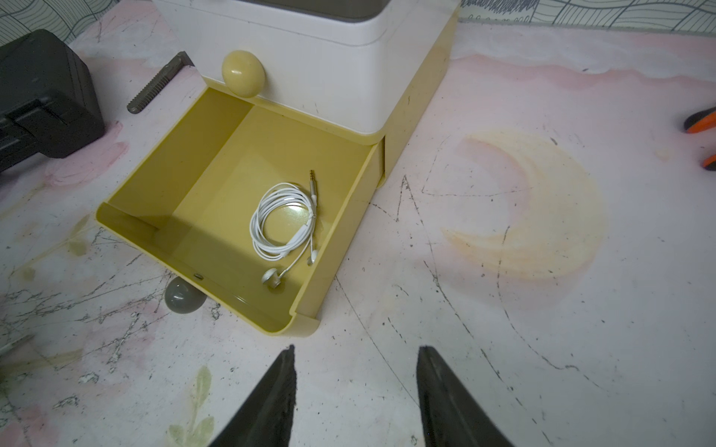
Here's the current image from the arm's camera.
[request] Moving your eyes downward from the top of the picture, which do you hit first: the yellowish knob located at column 243, row 73 or the grey knob located at column 182, row 298?
[reply] The yellowish knob.
[request] Discarding the one that sits higher in the picture, which of the yellowish knob located at column 243, row 73 or the grey knob located at column 182, row 298 is kept?
[reply] The grey knob.
[request] After flipping this image so top swaps with bottom, is the yellowish knob located at column 243, row 73 on the left or right?
[reply] Left.
[request] Suppose the arm on whichever side of the frame is closer handles the grey knob located at column 182, row 298. Is that the right-side arm?
[reply] No.
[request] Measuring sideways from the yellowish knob located at column 243, row 73, which edge of the frame, right or left, could a ruler reach in the shortest distance?
[reply] Left.
